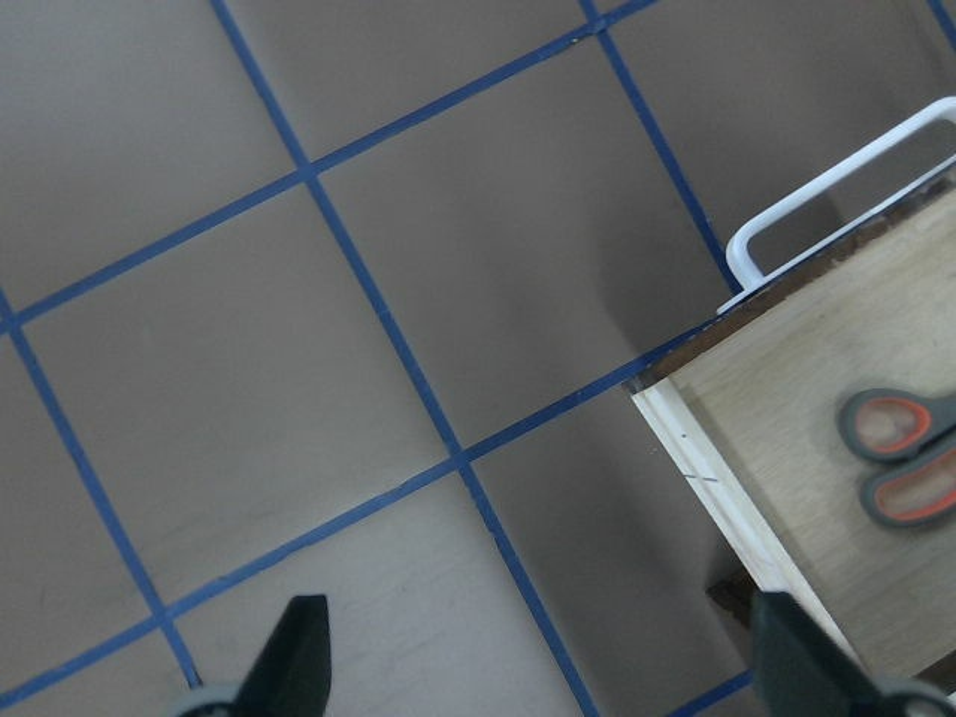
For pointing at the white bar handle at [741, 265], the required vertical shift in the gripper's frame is up.
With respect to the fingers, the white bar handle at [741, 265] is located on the right.
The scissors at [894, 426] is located 323 mm from the end effector's fingertips.
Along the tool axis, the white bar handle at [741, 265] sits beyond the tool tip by 221 mm.
